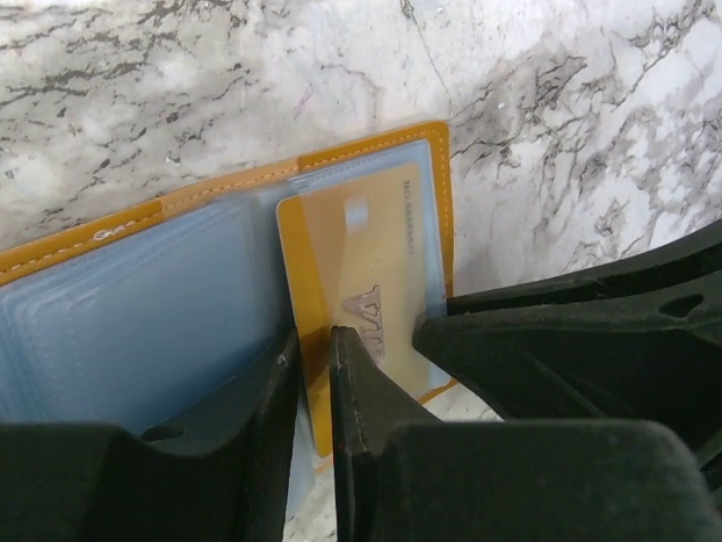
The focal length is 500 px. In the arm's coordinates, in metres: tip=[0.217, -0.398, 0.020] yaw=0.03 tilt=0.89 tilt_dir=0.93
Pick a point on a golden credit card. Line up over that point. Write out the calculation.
Golden credit card: at (351, 224)
Going straight down, the gripper lands at: (315, 336)
Error right in the picture ~ 0.011 m
Error up in the picture ~ 0.033 m
Picture right, in the arm's axes = (cos(yaw), sin(yaw)) = (cos(0.03), sin(0.03)) = (1.000, 0.030)
Picture up, in the arm's axes = (-sin(yaw), cos(yaw)) = (-0.030, 1.000)
Move = error right * picture right + error up * picture up = 0.011 * (1.000, 0.030) + 0.033 * (-0.030, 1.000) = (0.010, 0.033) m
New position = tip + move = (0.217, -0.398) + (0.010, 0.033) = (0.227, -0.365) m
Length of the move = sqrt(0.010**2 + 0.033**2) = 0.034 m
Lined up already (within 0.02 m)? 0.034 >= 0.02, so no
